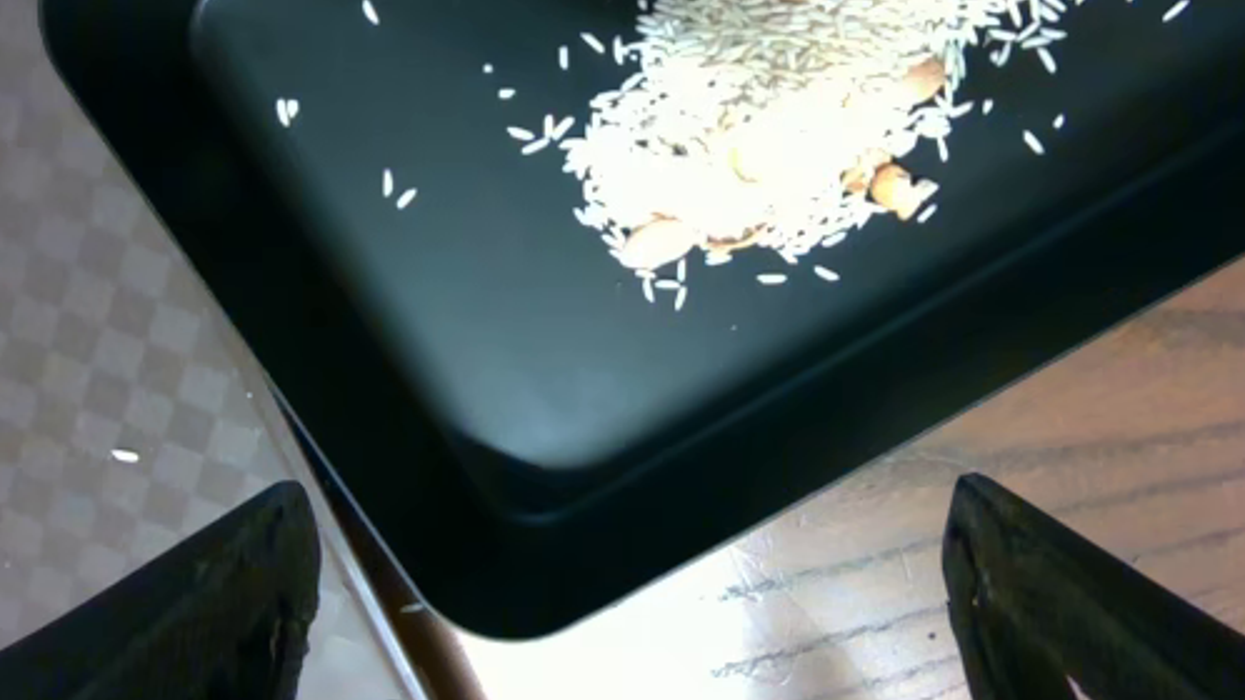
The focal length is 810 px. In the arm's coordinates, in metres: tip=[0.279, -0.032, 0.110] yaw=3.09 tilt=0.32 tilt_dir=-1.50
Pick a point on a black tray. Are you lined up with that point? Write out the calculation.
Black tray: at (558, 428)
Going straight down, the gripper lands at: (634, 335)
Error right in the image ≈ -0.021 m
Error up in the image ≈ -0.026 m
Image right, in the arm's axes = (cos(yaw), sin(yaw)) = (cos(3.09), sin(3.09)) = (-0.999, 0.052)
Image up, in the arm's axes = (-sin(yaw), cos(yaw)) = (-0.052, -0.999)
Move = error right × image right + error up × image up = -0.021 × (-0.999, 0.052) + (-0.026) × (-0.052, -0.999) = (0.022, 0.025) m
Goal = tip + move = (0.279, -0.032) + (0.022, 0.025) = (0.301, -0.007) m
Length of the move = √(0.022² + 0.025²) = 0.033 m
Lined up (within 0.02 m)? 0.033 ≥ 0.02, so no
